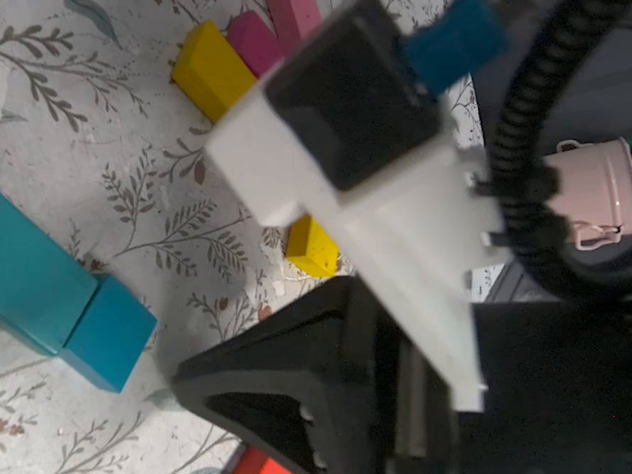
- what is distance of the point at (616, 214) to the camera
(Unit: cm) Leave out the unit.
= 55.4
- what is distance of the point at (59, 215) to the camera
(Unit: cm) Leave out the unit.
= 15.5
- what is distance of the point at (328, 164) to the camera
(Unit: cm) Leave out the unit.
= 9.7
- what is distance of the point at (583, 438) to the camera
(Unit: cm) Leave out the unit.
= 14.5
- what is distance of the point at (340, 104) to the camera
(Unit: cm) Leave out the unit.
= 9.3
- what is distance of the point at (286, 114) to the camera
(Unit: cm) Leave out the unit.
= 9.3
